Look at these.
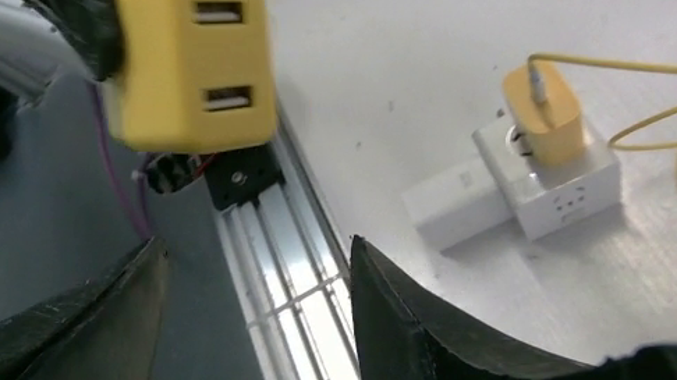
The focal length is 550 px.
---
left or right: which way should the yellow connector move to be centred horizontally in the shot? right
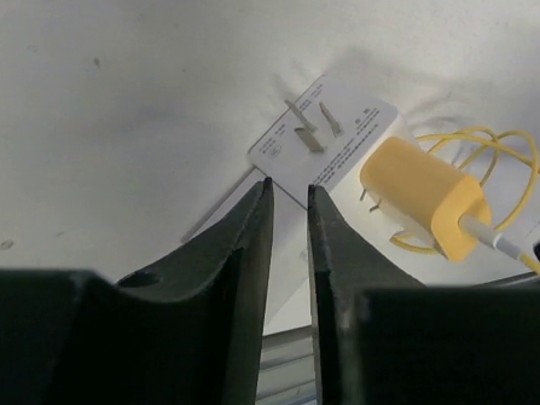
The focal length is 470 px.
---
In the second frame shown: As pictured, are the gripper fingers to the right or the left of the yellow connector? left
